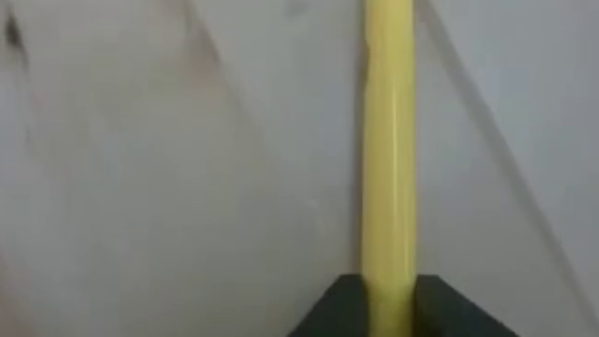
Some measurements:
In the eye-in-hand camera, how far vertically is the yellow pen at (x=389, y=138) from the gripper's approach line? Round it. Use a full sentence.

To line the gripper up with the yellow pen in its own frame, it must move 3 centimeters up.

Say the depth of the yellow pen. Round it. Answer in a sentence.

The distance from the camera to the yellow pen comes out to 11 centimeters.

